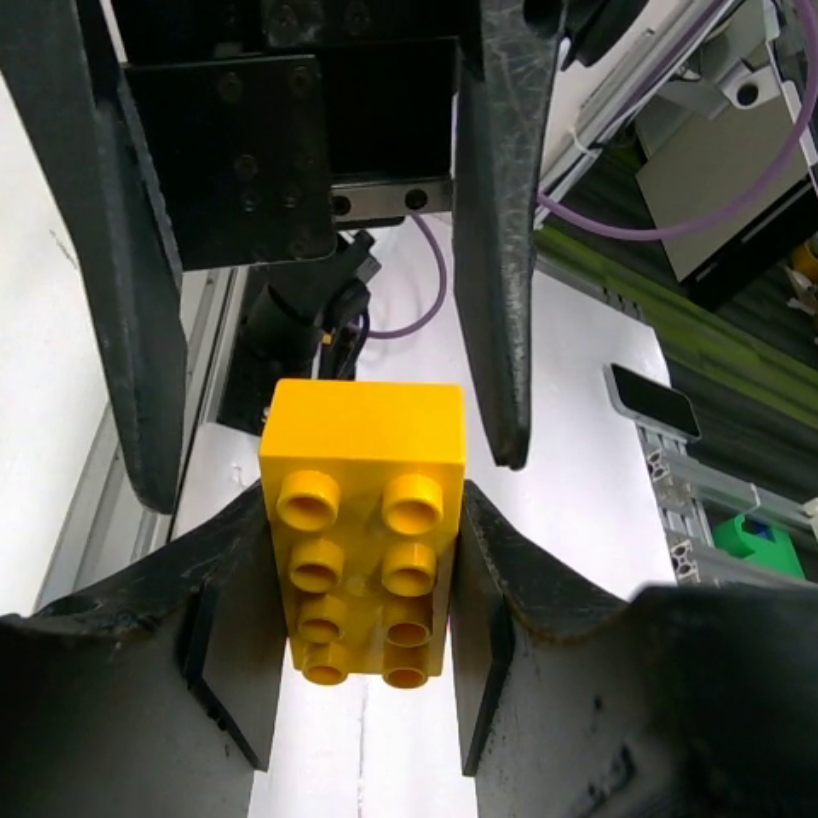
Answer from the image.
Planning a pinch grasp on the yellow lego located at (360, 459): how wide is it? Approximately 31 millimeters.
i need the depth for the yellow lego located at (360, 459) It's roughly 101 millimeters from the lens.
